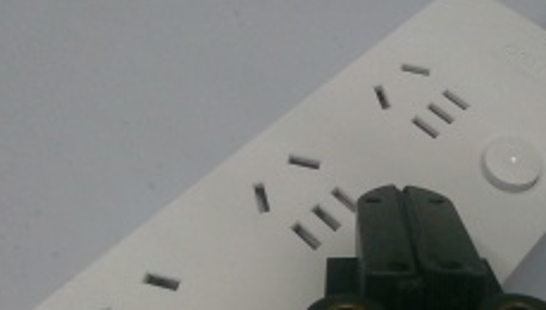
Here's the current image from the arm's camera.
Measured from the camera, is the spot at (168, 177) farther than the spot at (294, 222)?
yep
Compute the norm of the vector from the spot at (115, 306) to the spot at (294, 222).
4.1 cm
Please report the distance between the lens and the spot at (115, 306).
10.9 cm
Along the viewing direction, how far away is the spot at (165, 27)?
19.7 cm
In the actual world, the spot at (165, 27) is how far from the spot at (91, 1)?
3.2 cm
